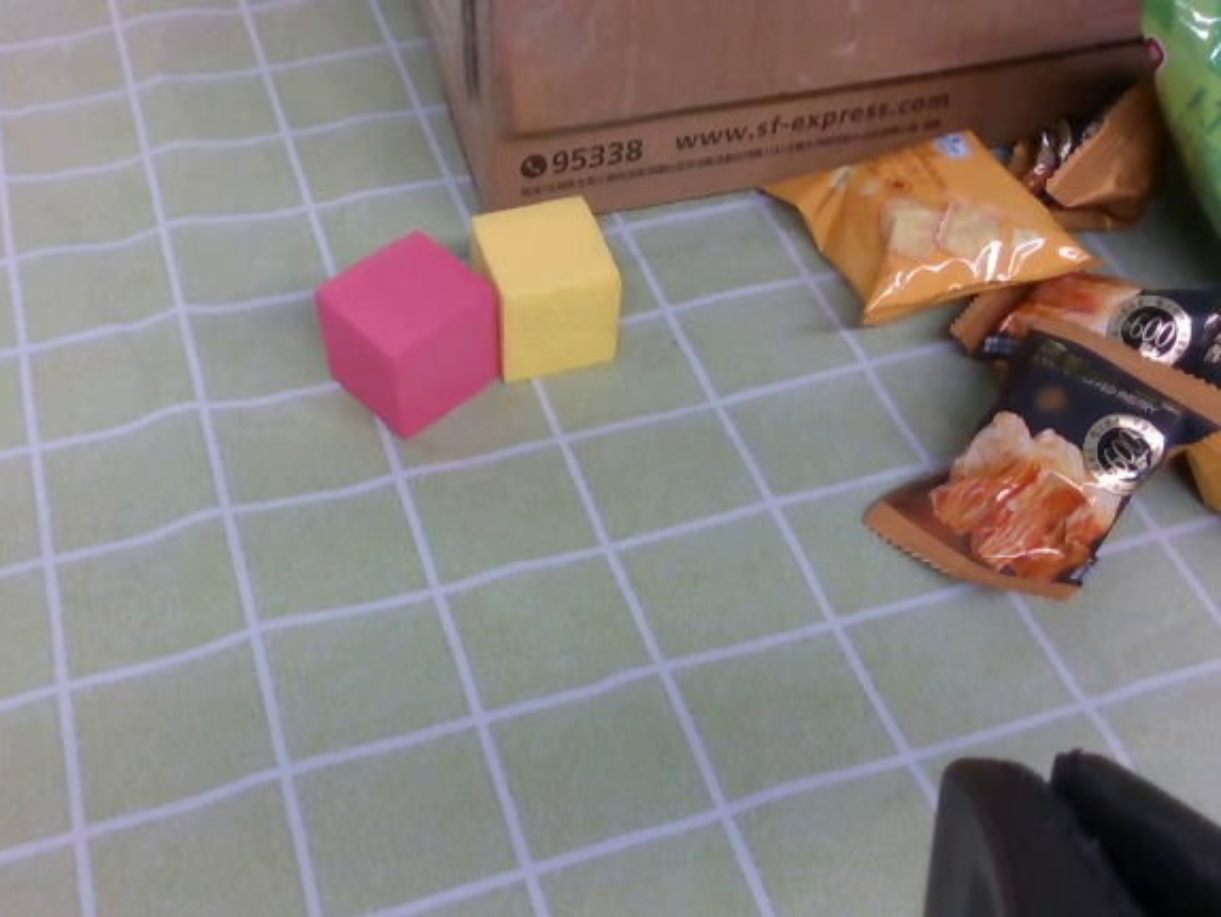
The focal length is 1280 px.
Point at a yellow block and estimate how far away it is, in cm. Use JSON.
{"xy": [547, 260], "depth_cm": 37.4}
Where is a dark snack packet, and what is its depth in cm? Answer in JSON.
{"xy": [1085, 420], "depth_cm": 35.1}
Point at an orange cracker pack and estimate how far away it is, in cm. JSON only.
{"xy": [926, 224], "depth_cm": 40.1}
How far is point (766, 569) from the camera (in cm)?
35.5
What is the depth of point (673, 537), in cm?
36.2
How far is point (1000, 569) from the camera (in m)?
0.349
